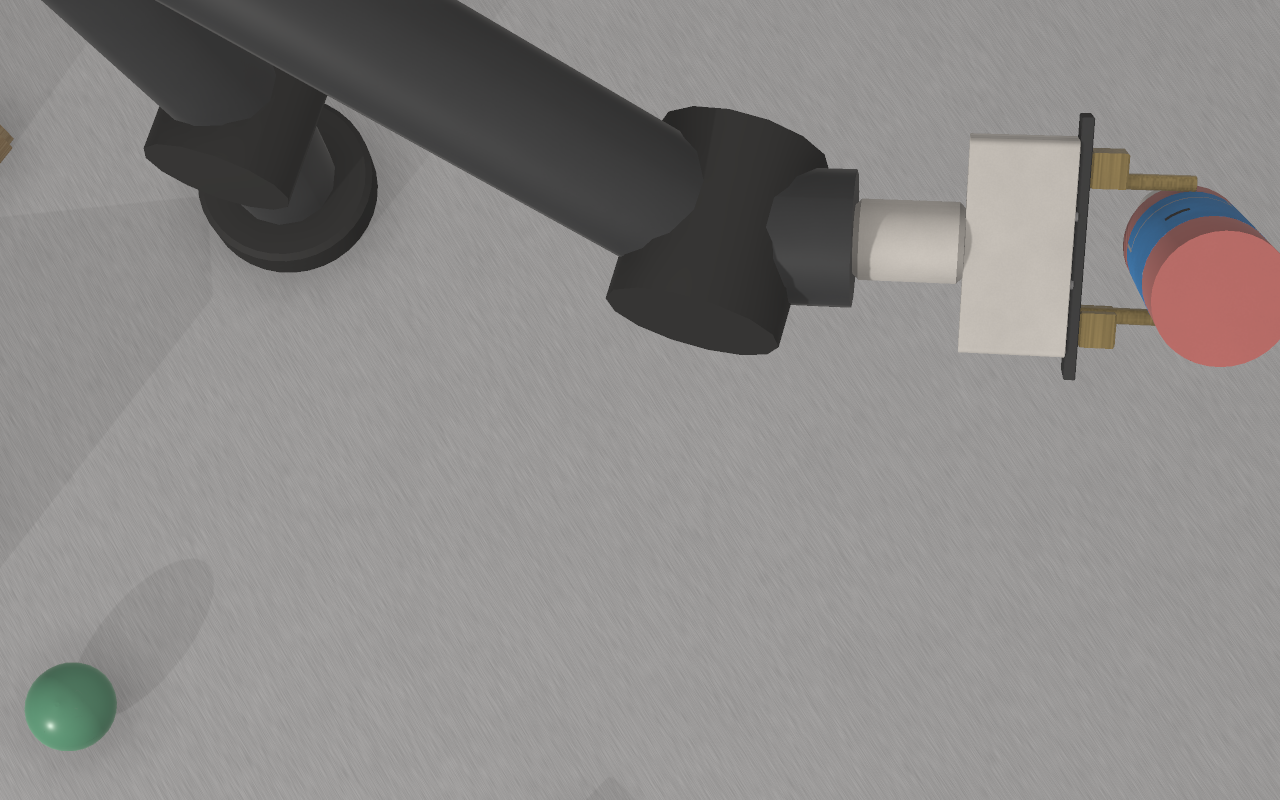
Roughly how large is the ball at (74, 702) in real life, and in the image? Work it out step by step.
Real span ~ 5.5 cm
Edge pixels: (38, 739), (103, 674)
Span in pixels = sqrt((103 - 38)**2 + (739 - 674)**2) = 92 px
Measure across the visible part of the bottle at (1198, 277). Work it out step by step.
Real span ~ 5.7 cm
Edge pixels: (1145, 304), (1268, 242)
Span in pixels = sqrt((1268 - 1145)**2 + (304 - 242)**2) = 138 px
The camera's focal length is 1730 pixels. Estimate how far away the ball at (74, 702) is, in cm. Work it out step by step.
Distance = focal length * real span / span in pixels = 1730 * 5.5 / 92 = 103.4 cm
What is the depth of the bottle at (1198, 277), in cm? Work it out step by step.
Distance = focal length * real span / span in pixels = 1730 * 5.7 / 138 = 71.5 cm
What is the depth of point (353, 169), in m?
1.19
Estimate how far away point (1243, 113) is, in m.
1.24
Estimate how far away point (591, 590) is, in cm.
116.7
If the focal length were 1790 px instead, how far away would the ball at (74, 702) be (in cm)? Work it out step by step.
Distance = focal length * real span / span in pixels = 1790 * 5.5 / 92 = 107.0 cm
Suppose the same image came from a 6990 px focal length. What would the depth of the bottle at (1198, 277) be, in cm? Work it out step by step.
Distance = focal length * real span / span in pixels = 6990 * 5.7 / 138 = 288.7 cm
